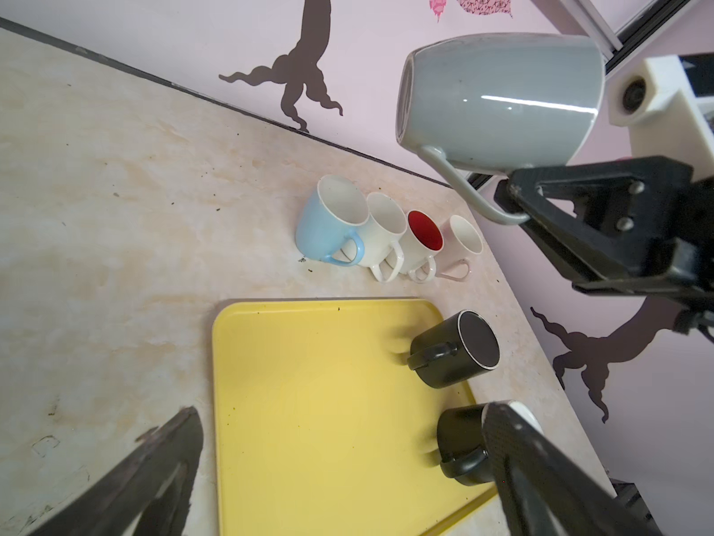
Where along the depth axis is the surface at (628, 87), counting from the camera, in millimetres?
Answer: 209mm.
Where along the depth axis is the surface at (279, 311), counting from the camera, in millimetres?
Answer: 379mm.
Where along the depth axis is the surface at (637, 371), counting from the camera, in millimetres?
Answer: 636mm.
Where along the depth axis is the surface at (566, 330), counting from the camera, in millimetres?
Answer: 742mm.
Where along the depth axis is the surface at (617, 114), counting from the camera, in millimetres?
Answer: 220mm.
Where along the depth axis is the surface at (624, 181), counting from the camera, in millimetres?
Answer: 181mm.
